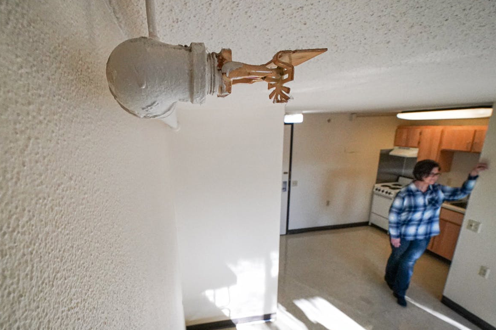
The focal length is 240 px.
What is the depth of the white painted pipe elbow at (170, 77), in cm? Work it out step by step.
Edge pixels: (106, 77), (221, 77)
Real size ≈ 13.8 cm
Apparent size = 221 − 106 = 115 px
Depth = focal length × real size ÷ apparent size = 240 × 13.8 ÷ 115 = 28.8 cm
